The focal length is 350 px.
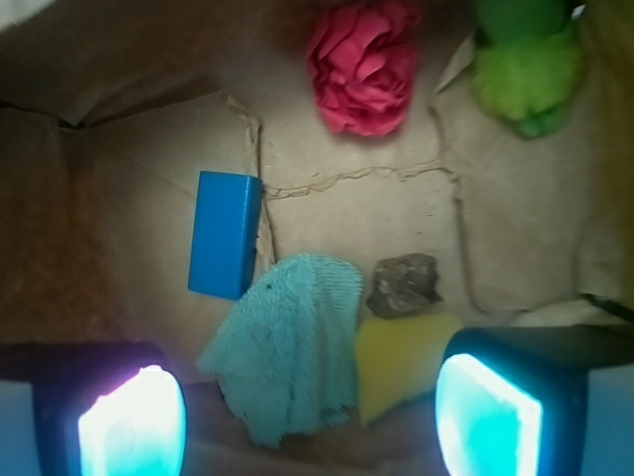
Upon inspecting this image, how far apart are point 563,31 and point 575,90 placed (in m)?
0.03

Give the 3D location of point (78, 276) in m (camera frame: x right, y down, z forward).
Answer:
(-0.125, 0.020, 0.173)

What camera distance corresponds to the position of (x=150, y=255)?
19.1 cm

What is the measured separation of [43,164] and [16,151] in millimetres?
16

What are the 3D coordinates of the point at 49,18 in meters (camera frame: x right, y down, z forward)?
(-0.091, -0.076, 0.106)

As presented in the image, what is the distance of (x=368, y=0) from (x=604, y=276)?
172 millimetres

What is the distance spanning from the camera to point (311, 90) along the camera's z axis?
190 millimetres

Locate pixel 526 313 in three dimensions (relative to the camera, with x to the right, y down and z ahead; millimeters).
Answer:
(111, 40, 187)

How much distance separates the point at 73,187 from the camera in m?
0.17

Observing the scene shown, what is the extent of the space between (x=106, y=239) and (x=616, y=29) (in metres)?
0.26

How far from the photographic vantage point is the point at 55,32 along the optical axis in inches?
4.45

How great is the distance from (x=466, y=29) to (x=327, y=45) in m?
0.08

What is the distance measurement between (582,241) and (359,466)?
0.16 m

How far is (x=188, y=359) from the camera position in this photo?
19.2 centimetres

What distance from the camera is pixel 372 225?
196 mm

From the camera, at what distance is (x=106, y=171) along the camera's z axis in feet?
0.62

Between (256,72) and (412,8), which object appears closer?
(412,8)

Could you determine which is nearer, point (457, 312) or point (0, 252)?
point (0, 252)

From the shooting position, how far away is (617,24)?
0.12 meters

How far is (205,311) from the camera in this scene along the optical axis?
19.2 centimetres

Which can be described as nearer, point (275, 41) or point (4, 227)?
point (4, 227)
